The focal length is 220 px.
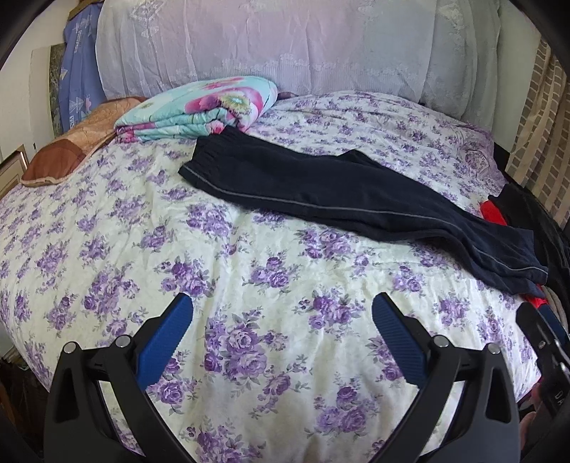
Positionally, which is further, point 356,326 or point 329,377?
point 356,326

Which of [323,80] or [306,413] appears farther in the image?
[323,80]

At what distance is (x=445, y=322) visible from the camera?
0.179 meters

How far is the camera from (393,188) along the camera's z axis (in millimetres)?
349

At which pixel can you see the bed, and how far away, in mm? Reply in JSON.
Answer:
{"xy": [107, 221], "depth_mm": 247}

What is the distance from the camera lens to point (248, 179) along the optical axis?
322mm

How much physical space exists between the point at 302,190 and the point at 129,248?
9.60 inches

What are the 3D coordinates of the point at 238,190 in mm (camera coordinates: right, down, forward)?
(-61, -62, 303)

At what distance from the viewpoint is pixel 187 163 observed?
32.1 centimetres

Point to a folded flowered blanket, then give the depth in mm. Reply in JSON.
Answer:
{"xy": [200, 107], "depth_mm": 441}

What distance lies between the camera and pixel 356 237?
0.904 feet

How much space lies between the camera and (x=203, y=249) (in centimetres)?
22.8

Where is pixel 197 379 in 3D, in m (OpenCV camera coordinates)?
(-0.068, 0.119, 0.140)

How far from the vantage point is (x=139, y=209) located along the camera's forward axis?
271mm

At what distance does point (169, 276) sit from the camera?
0.189m

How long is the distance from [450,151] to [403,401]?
81.5cm

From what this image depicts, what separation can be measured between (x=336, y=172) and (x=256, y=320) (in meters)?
0.270

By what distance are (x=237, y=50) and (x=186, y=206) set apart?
742 mm

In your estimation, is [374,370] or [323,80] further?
[323,80]
